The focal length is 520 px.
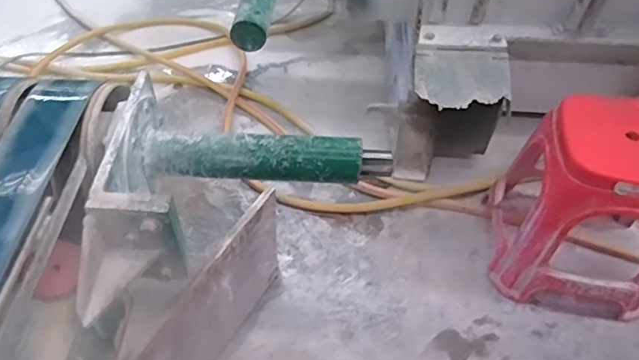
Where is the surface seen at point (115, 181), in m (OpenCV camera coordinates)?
(-0.357, 0.003, 0.859)

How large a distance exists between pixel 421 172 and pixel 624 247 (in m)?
0.625

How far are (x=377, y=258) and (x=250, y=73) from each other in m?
0.961

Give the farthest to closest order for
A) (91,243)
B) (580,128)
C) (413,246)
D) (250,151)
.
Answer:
1. (413,246)
2. (580,128)
3. (250,151)
4. (91,243)

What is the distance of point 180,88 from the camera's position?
207.2 centimetres

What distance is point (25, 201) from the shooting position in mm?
708

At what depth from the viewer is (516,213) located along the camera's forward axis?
1.610 metres

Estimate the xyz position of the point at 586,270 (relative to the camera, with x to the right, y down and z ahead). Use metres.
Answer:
(0.738, 0.251, 1.581)

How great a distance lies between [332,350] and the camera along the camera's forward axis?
1.365 metres

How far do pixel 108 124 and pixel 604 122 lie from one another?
3.690 feet

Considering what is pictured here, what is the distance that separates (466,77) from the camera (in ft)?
5.085

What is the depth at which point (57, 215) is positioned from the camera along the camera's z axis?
71.0 cm

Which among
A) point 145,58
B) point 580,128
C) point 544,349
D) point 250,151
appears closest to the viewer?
point 250,151

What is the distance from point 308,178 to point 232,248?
0.300 meters

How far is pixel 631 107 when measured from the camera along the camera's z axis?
132.7 centimetres

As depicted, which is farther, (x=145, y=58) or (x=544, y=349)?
(x=145, y=58)

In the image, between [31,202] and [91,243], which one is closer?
[31,202]

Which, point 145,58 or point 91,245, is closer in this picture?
point 91,245

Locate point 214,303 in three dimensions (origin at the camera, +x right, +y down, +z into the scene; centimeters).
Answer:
(-24.7, 28.5, 118.7)

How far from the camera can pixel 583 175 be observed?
1215 mm

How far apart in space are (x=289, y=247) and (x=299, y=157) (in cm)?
69.3

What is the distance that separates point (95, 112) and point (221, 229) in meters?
0.810

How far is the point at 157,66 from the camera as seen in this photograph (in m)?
2.184
